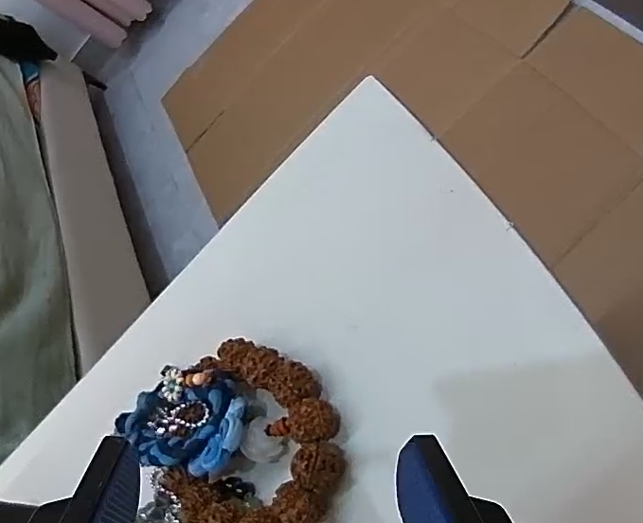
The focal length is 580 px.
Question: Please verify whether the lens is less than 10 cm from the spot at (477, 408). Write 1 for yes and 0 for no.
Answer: 0

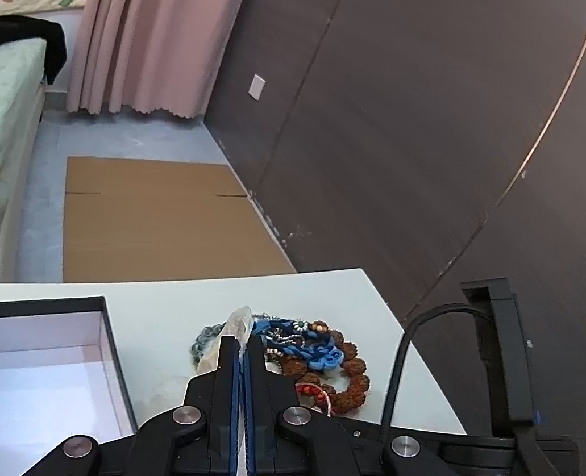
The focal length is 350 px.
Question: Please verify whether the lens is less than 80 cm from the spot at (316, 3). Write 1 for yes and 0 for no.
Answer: 0

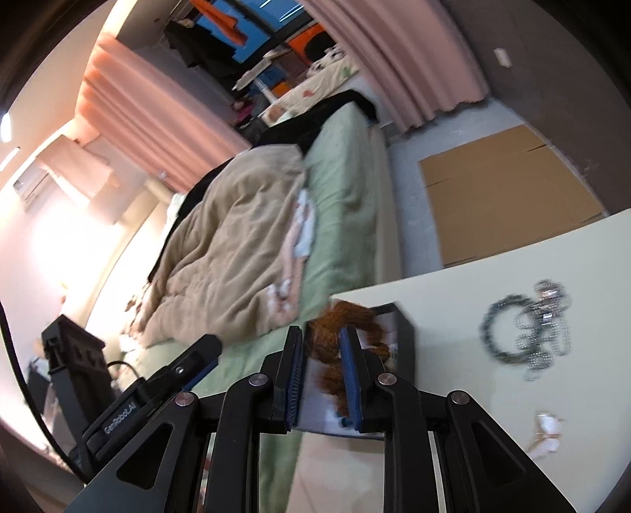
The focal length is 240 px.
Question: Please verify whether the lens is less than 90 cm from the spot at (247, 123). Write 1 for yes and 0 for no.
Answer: 0

